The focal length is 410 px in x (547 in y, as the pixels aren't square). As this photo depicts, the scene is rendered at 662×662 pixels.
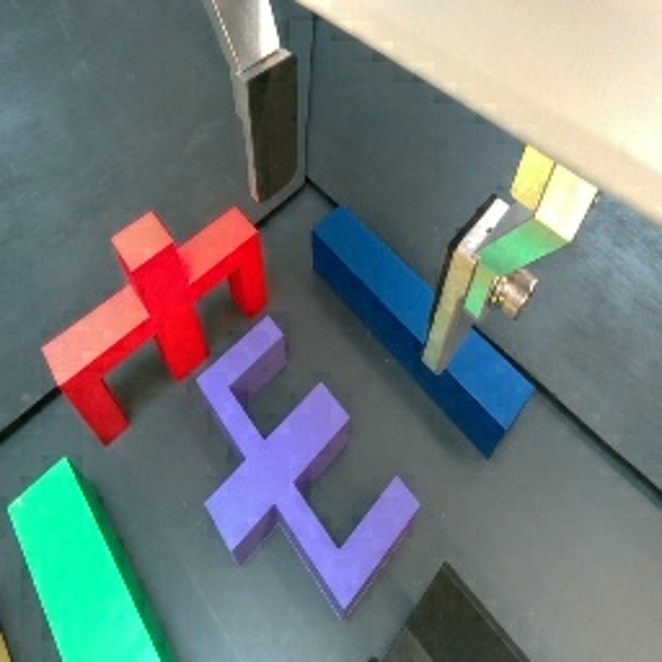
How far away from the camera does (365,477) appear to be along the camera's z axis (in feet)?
0.96

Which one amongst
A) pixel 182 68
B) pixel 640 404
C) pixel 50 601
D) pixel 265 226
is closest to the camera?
pixel 50 601

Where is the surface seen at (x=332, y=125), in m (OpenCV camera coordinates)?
(0.009, -0.163, 0.420)

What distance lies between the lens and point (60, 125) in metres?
0.31

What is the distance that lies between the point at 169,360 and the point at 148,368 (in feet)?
0.12

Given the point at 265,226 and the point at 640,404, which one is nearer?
the point at 640,404

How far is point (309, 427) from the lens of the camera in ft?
0.91

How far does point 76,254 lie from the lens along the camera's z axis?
32.3 centimetres

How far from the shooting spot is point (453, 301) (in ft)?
0.40

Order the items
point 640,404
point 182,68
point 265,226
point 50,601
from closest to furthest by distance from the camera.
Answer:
point 50,601, point 640,404, point 182,68, point 265,226

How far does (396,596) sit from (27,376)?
0.30 metres

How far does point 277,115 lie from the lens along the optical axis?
0.536 ft

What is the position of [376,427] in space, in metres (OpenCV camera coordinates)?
(0.041, 0.054, 0.311)

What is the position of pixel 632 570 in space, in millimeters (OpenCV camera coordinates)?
(202, 116, 263)

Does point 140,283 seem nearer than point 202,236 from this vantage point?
Yes

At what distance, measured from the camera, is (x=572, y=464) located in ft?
0.97

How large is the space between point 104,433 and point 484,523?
0.909 feet

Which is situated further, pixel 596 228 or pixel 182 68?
pixel 182 68

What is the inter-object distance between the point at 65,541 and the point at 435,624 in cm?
22.0

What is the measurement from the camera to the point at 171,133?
1.176 ft

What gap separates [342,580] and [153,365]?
0.670 ft

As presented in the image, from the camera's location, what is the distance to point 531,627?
0.25 metres

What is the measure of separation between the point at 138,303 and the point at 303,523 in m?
0.16
